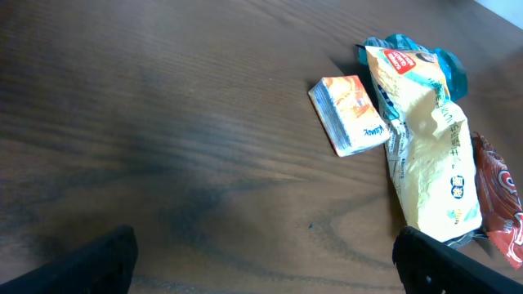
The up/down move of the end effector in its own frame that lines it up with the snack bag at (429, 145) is 3.3 cm down.
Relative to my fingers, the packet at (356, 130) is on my right.
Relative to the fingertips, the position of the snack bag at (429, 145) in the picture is higher.
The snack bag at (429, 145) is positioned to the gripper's right.
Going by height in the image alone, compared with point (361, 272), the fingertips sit higher.
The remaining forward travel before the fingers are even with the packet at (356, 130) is 14.6 cm.
